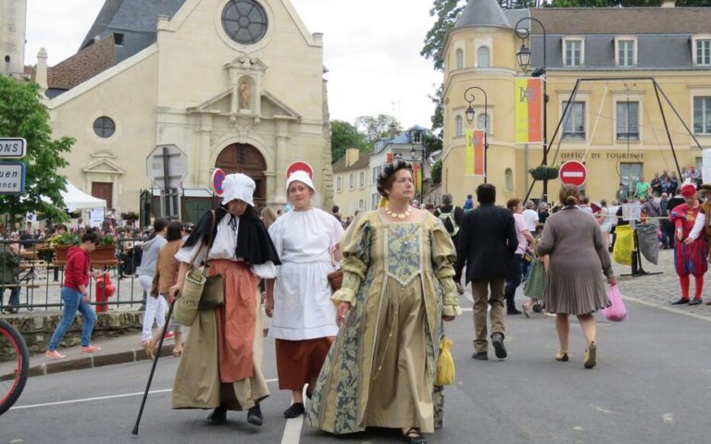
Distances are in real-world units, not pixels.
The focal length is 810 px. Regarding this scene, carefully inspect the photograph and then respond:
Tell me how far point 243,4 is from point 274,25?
2076 mm

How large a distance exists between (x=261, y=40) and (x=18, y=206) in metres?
23.5

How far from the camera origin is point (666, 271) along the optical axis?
20469mm

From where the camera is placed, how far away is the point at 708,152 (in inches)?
962

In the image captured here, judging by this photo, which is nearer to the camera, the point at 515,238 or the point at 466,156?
the point at 515,238

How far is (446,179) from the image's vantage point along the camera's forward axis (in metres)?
48.4

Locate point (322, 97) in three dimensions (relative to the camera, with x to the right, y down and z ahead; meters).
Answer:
(-1.89, -7.17, 46.78)

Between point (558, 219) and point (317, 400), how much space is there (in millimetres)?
4345

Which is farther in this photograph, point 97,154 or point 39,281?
point 97,154

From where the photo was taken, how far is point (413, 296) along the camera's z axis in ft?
18.9

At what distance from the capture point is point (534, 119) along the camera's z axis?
30078mm

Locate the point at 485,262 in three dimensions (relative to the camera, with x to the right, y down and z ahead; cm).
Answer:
(152, 47, 949)

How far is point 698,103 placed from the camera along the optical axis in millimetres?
47562

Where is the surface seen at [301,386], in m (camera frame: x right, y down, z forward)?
(-0.45, 1.35, 6.68)

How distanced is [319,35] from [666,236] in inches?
991

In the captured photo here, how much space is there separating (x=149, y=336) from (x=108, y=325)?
2213 millimetres

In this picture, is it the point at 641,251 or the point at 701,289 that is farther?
the point at 641,251

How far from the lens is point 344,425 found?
5.67 metres

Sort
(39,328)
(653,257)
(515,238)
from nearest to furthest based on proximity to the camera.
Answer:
1. (515,238)
2. (39,328)
3. (653,257)

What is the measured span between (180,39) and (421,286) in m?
40.6

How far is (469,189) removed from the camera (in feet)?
150

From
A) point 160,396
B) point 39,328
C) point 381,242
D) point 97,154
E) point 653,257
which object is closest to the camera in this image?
point 381,242

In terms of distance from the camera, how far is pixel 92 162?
1631 inches
